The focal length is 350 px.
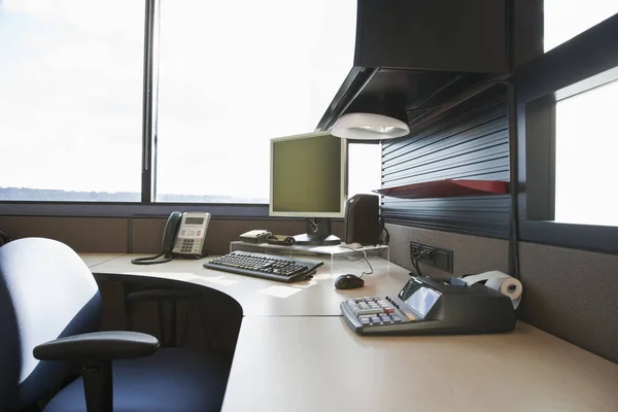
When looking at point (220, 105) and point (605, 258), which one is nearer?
point (605, 258)

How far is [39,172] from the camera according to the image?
7.01ft

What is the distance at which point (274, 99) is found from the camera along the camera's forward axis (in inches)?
88.5

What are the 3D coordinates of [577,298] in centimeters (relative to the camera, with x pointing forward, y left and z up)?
(67, -52, -18)

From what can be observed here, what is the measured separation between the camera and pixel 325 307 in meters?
0.90

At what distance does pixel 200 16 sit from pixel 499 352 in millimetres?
2497

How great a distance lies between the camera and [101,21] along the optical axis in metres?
2.22

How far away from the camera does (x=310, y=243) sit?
1553mm

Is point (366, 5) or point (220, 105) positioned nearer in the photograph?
point (366, 5)

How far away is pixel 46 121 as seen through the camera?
215 cm

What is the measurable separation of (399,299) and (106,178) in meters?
2.01

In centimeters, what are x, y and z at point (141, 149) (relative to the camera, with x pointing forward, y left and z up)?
(217, 105, 35)

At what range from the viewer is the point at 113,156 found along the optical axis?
2166 millimetres

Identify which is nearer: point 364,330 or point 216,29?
point 364,330

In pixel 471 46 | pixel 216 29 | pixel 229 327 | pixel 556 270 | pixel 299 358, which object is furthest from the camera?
pixel 216 29

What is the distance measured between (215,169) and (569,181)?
1852mm

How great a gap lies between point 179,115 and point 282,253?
1.25 m

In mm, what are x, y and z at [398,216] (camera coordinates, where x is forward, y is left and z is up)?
(1551, -399, -48)

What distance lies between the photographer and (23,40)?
2209mm

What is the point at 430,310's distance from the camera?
2.35 ft

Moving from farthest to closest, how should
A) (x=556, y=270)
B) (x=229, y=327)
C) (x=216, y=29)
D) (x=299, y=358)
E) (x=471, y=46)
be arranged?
(x=216, y=29), (x=229, y=327), (x=471, y=46), (x=556, y=270), (x=299, y=358)

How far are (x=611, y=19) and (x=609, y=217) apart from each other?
38 cm

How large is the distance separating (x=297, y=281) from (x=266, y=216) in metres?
0.89
